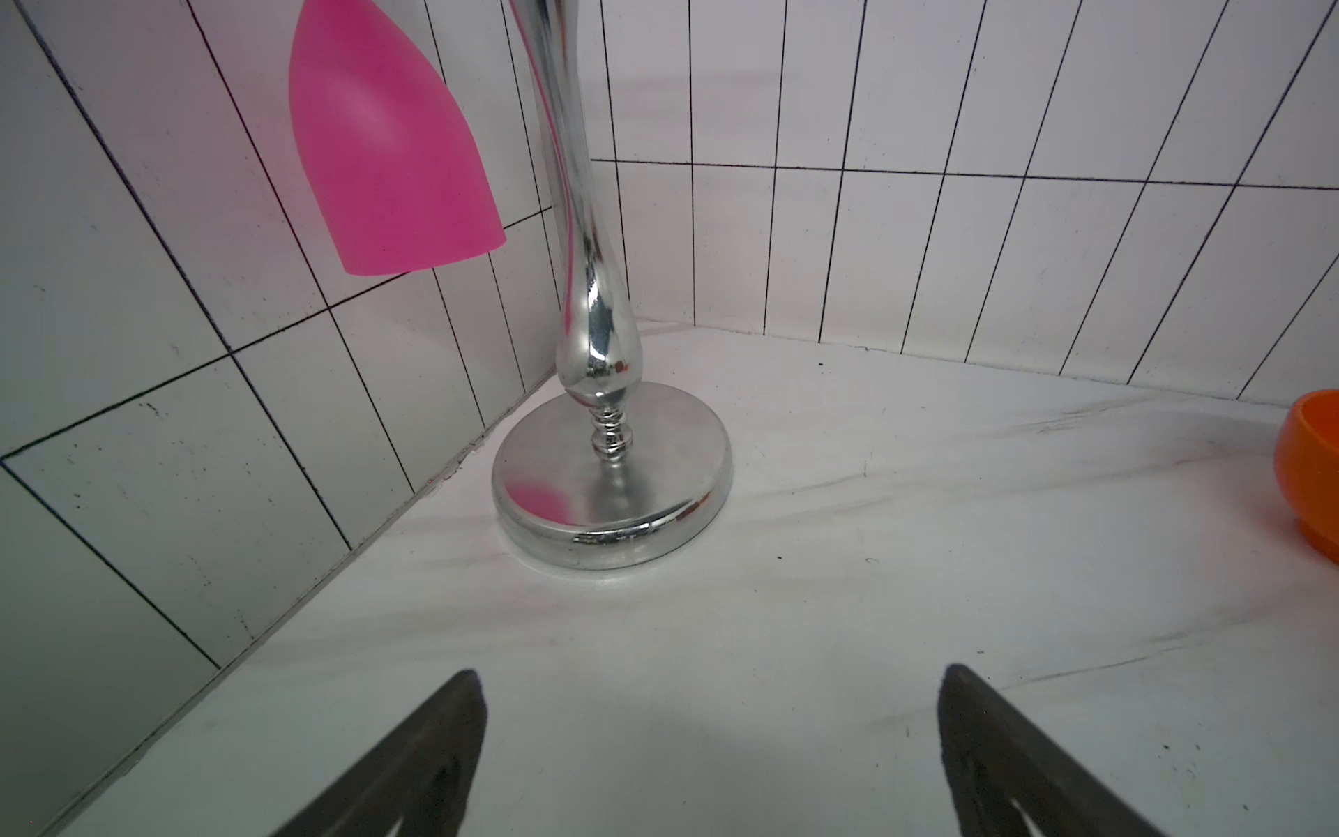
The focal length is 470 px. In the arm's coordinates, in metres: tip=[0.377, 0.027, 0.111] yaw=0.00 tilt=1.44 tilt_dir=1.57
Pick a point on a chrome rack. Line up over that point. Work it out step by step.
Chrome rack: pixel (611, 472)
Going straight down, the gripper lands: below the picture
Error right in the picture ≈ -0.045 m
Error up in the picture ≈ 0.170 m
Picture right, in the arm's axes = (cos(yaw), sin(yaw)) = (cos(0.00), sin(0.00)) = (1.000, 0.000)
Picture up, in the arm's axes = (-sin(yaw), cos(yaw)) = (0.000, 1.000)
Move = error right × picture right + error up × picture up = -0.045 × (1.000, 0.000) + 0.170 × (0.000, 1.000) = (-0.045, 0.170) m
Target = tip + move = (0.377, 0.027) + (-0.045, 0.170) = (0.332, 0.197) m
Distance to move = √((-0.045)² + 0.170²) = 0.176 m
Lined up already (within 0.02 m)? 0.176 ≥ 0.02, so no
